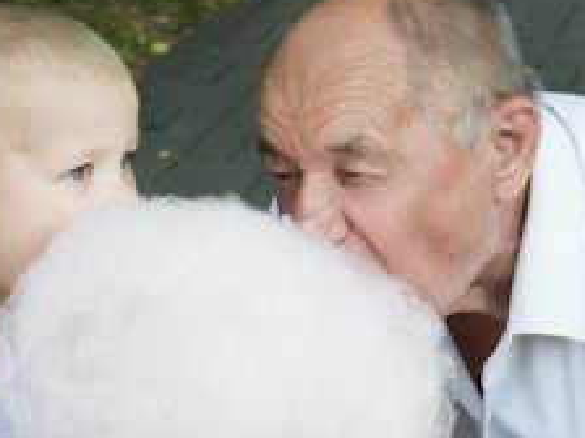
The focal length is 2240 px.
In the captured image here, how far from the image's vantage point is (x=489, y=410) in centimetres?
293

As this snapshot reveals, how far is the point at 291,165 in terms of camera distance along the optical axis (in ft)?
9.12

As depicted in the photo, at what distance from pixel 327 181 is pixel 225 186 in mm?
4671

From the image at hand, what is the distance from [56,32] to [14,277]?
0.98 ft

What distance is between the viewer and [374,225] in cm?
272

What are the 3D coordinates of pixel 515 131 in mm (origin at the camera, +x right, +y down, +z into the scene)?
(279, -109, 2799)

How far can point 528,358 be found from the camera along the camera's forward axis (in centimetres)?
290

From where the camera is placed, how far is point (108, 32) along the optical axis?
9.51 m

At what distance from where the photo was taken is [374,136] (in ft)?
8.87

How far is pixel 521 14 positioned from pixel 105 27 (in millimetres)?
1792

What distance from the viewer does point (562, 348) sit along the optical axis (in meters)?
2.86

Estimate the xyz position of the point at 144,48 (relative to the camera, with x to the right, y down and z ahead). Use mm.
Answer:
(-617, -715, 9370)

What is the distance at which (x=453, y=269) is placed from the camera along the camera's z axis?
2.81 m

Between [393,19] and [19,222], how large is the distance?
53cm

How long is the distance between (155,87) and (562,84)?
61.7 inches

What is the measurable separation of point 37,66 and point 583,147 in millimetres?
750

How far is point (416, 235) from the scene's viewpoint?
108 inches

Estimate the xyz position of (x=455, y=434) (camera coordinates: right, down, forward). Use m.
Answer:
(0.23, 0.30, 3.12)
